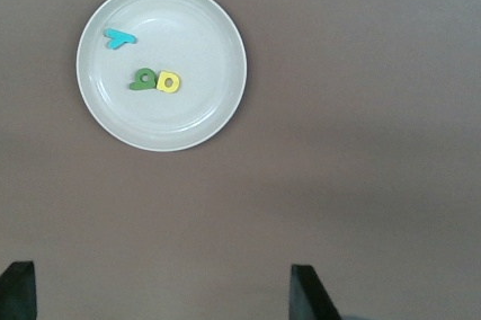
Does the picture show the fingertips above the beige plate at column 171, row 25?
No.
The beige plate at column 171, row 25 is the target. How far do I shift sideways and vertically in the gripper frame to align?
1.4 centimeters to the left, 12.5 centimeters up.
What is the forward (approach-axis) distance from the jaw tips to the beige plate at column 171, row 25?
37.1 centimeters.
